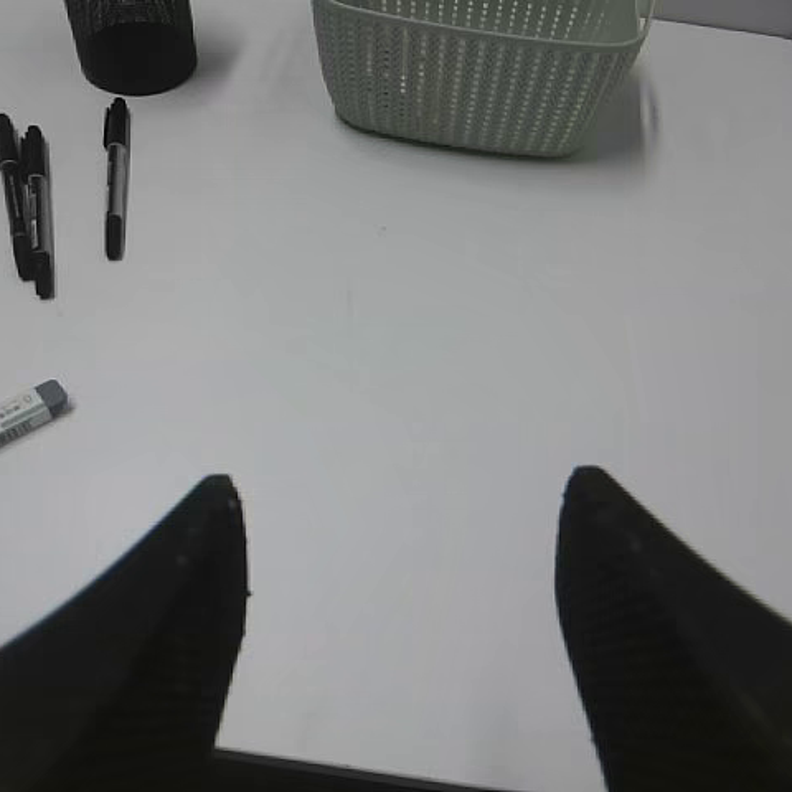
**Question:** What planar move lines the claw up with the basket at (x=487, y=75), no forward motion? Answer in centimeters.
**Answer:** right 5.3cm, then up 3.2cm

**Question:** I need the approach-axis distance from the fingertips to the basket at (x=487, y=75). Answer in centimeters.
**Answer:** 39.2cm

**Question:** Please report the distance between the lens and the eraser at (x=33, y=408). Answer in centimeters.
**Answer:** 36.9cm

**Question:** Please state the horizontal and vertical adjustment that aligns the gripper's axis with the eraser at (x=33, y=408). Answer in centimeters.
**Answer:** left 16.5cm, then down 9.7cm

